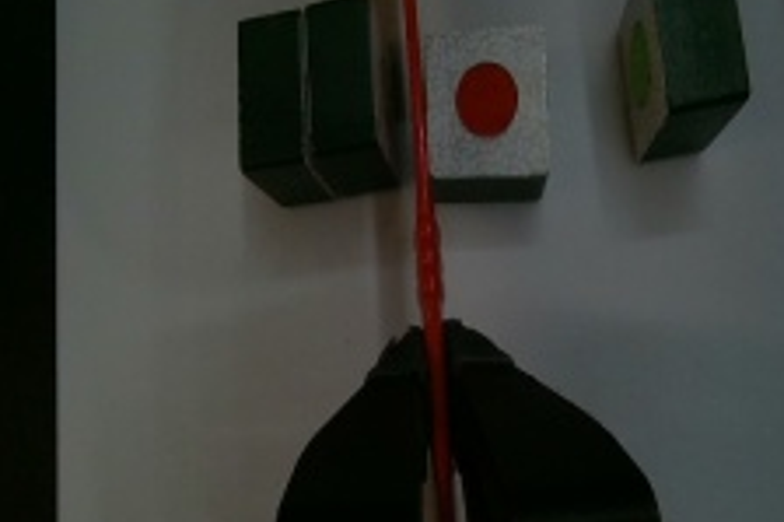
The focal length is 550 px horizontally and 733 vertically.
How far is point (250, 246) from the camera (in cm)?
19.5
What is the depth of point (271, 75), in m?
0.158
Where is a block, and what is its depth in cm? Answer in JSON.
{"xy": [680, 50], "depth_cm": 14.4}
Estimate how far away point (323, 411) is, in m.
0.185
